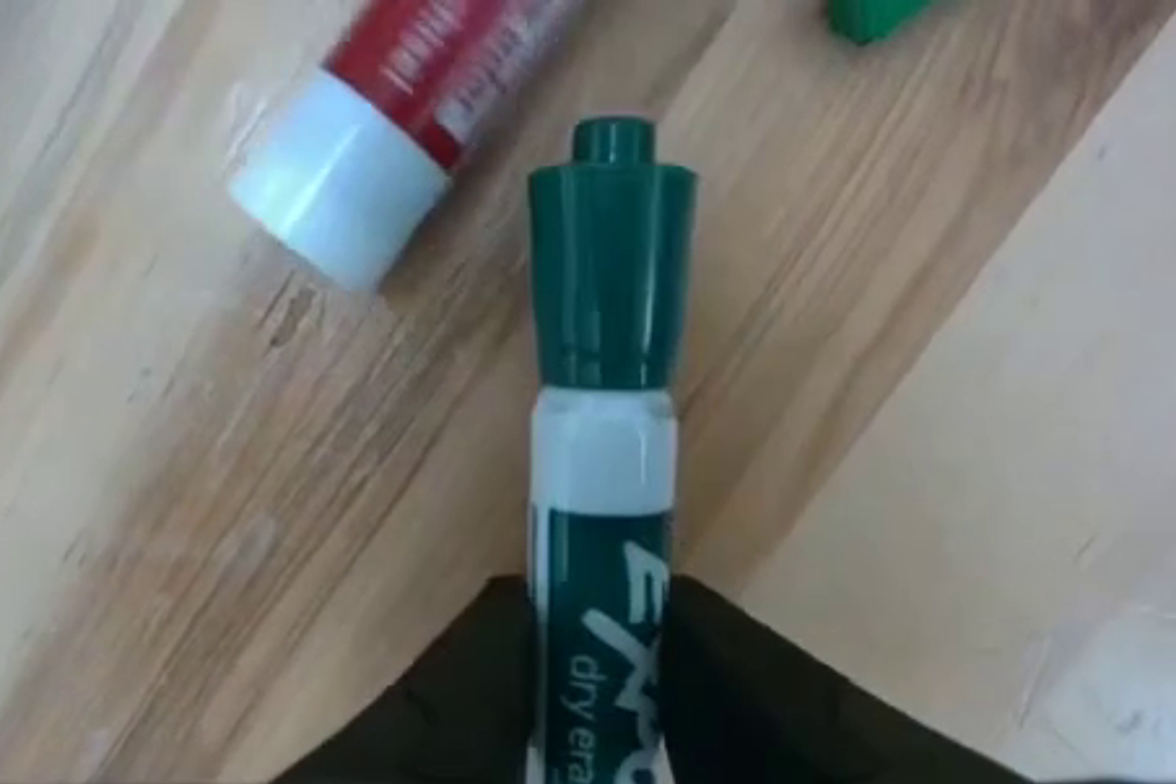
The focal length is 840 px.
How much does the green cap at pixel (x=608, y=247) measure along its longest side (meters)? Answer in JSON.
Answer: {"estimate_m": 0.026}
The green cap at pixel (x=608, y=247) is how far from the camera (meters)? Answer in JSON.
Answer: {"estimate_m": 0.081}
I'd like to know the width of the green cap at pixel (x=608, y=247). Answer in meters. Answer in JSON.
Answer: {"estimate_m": 0.016}
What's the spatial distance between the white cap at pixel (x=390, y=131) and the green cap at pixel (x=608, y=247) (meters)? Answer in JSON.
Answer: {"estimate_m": 0.025}
